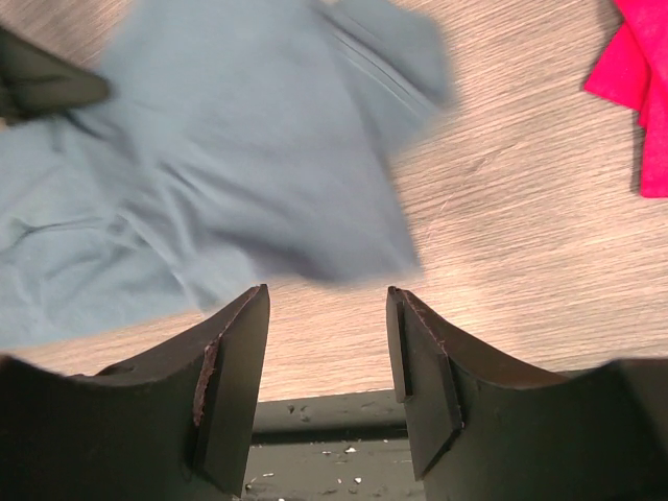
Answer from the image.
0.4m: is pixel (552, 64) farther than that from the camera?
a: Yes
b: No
b: No
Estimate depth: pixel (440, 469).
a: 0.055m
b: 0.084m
b: 0.084m
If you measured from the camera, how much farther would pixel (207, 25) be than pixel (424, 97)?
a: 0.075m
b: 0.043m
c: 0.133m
b: 0.043m
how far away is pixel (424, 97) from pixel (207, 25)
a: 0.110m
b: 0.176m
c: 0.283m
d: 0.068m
b: 0.176m
